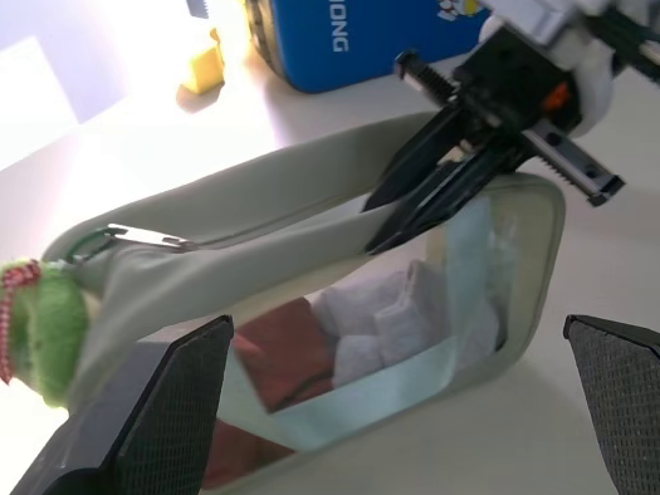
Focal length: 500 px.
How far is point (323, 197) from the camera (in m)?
0.239
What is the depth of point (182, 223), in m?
0.215
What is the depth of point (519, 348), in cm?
30.1
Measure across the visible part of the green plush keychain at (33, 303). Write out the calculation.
Physical size ≈ 5.0 cm
Opposite edges: (14, 375), (45, 263)
Size in pixels = √((45 − 14)² + (375 − 263)²) = 116 px
